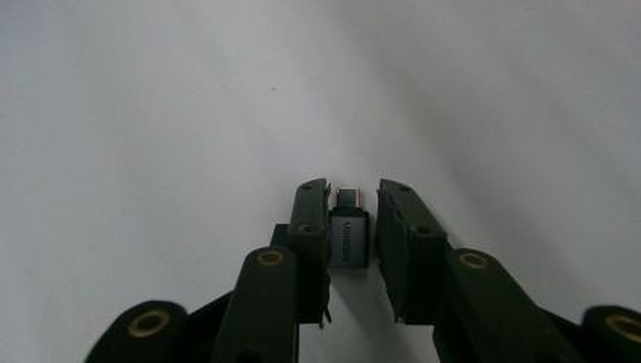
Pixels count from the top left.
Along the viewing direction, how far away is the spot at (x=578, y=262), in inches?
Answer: 4.1 in
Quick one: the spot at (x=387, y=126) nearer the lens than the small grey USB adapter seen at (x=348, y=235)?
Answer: no
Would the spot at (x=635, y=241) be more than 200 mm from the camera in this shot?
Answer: no
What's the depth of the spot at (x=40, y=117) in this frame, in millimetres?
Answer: 136 mm
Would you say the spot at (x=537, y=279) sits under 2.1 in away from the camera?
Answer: no
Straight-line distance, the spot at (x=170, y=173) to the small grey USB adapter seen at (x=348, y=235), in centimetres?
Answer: 7.6 cm
